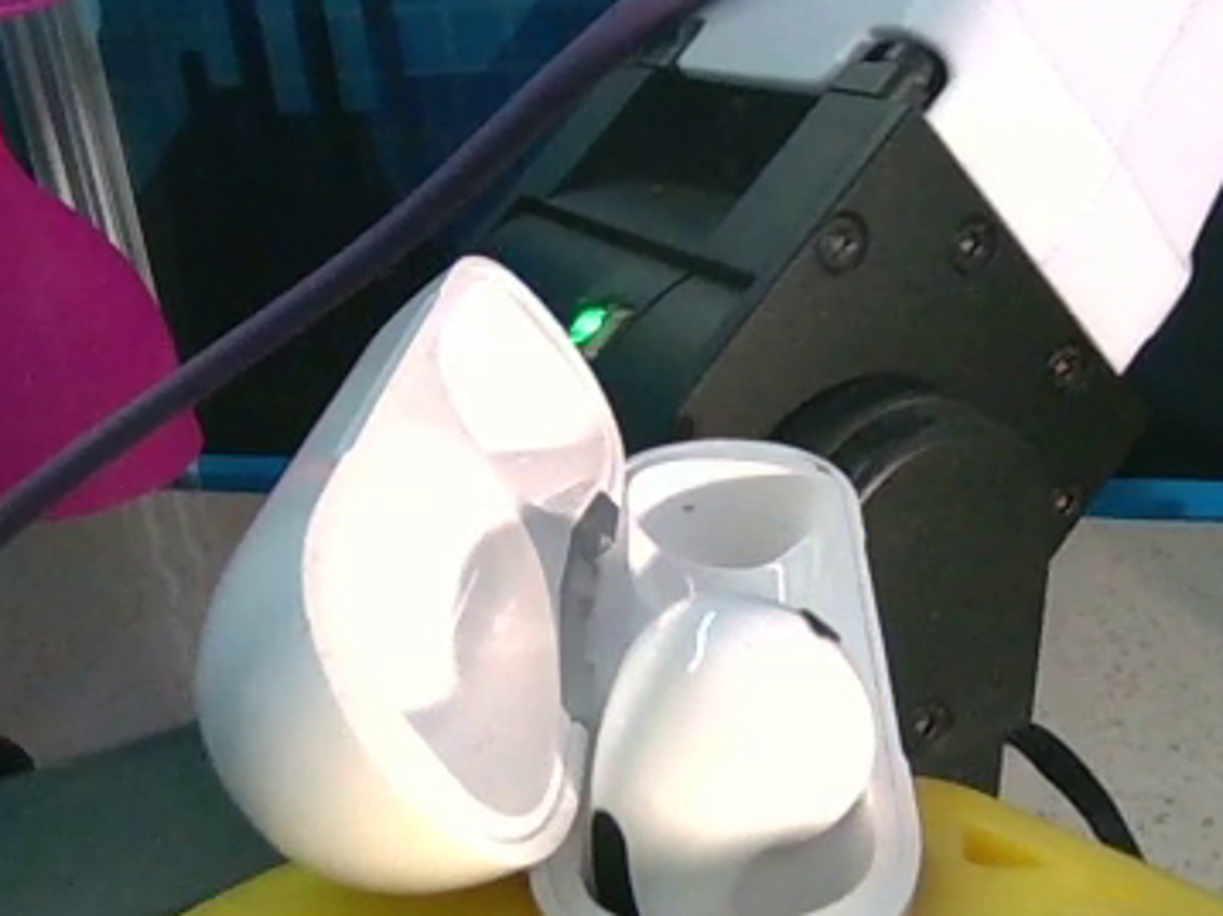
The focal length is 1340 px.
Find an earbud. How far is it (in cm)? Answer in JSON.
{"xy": [732, 753], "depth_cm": 6.8}
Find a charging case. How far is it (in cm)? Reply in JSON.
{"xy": [452, 565], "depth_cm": 7.4}
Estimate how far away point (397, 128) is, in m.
0.768
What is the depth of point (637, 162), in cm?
17.2
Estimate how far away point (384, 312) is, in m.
0.815
